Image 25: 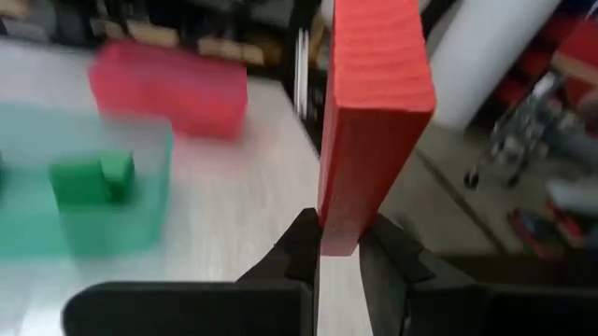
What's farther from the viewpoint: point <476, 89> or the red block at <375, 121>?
point <476, 89>

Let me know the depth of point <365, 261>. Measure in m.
0.08 m

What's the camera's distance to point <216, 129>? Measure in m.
0.41 m

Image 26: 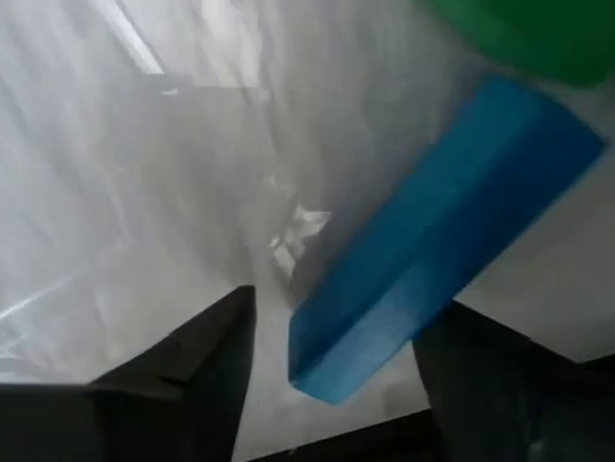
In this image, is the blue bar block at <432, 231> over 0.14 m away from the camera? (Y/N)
N

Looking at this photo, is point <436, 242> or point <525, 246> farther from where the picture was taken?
point <525, 246>

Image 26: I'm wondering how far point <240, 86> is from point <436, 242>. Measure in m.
0.05 m

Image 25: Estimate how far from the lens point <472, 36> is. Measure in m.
2.62 m

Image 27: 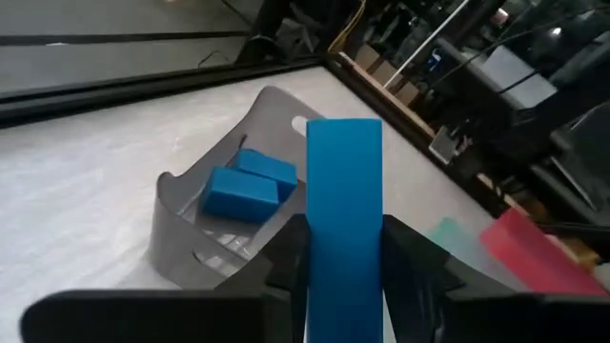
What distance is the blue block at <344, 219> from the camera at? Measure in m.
0.09 m

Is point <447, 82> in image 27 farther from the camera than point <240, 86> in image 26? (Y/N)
Y

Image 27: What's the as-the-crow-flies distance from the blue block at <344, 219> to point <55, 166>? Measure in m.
0.25 m

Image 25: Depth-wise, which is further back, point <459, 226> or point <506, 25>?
point <506, 25>

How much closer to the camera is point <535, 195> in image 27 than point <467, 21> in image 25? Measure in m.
1.77 m

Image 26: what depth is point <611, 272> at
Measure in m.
0.11 m

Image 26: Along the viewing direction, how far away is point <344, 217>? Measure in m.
0.10 m

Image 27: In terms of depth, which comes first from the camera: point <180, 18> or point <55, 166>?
point <55, 166>

